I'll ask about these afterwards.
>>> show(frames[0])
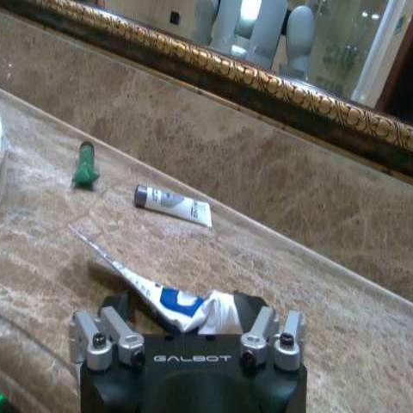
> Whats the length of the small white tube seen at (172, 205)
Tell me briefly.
The real-world length of the small white tube seen at (172, 205) comes to approximately 11.7 cm.
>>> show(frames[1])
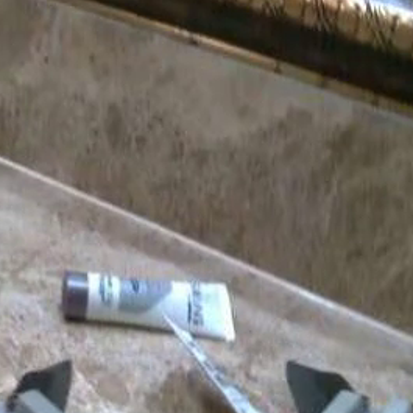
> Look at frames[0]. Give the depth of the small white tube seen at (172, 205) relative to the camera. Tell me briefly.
The z-distance from the camera to the small white tube seen at (172, 205) is 38.9 cm.
